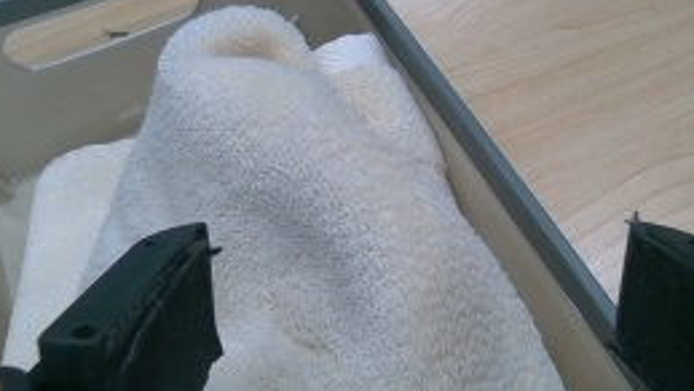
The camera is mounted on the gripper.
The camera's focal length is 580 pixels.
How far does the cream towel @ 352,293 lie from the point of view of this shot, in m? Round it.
Approx. 0.12 meters

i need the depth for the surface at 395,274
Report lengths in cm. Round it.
Approx. 12 centimeters

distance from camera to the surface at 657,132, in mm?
Approx. 292 millimeters

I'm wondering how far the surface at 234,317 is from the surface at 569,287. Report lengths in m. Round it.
Approx. 0.09 meters

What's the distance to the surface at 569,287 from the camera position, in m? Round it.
Approx. 0.16 meters

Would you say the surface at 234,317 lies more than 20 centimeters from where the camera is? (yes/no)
No

